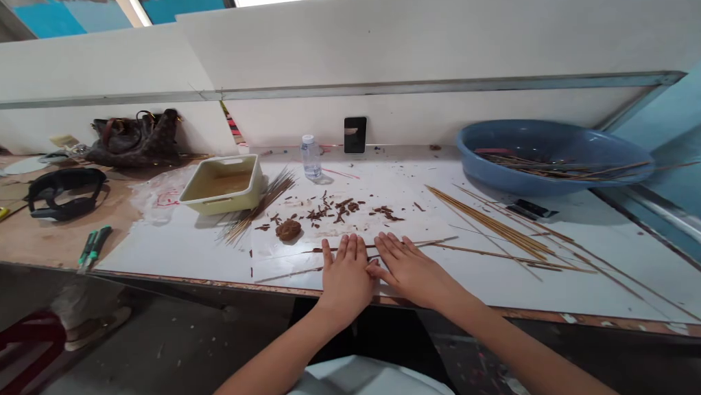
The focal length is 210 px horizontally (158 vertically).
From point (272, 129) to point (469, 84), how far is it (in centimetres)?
65.6

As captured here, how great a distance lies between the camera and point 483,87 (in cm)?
62.8

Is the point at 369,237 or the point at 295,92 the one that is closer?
the point at 369,237

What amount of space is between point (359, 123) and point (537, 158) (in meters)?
0.58

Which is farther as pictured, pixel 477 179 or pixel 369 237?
pixel 477 179

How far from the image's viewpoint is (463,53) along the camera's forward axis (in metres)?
0.59

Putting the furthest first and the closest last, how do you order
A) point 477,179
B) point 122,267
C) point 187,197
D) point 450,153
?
point 450,153, point 477,179, point 187,197, point 122,267

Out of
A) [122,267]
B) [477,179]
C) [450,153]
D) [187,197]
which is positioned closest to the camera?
[122,267]

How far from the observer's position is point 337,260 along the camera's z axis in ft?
1.37

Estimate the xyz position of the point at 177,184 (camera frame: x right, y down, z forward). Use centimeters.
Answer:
(-51.6, -4.9, 56.5)

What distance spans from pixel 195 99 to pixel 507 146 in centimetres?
104.6

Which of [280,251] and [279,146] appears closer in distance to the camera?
[280,251]

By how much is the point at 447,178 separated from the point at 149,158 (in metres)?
1.02

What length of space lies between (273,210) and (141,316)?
1.45 meters

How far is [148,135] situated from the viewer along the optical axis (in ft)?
2.29

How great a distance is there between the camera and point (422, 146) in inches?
33.95

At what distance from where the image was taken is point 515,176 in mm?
619

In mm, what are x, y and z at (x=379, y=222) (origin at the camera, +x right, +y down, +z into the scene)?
(67, 82, 540)

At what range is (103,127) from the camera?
2.310 feet

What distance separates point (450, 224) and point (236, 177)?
2.214 feet

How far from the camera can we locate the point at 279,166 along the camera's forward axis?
29.86 inches

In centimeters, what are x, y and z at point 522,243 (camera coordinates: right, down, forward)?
(36.6, 13.2, 52.5)

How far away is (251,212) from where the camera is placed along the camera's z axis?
56.4cm
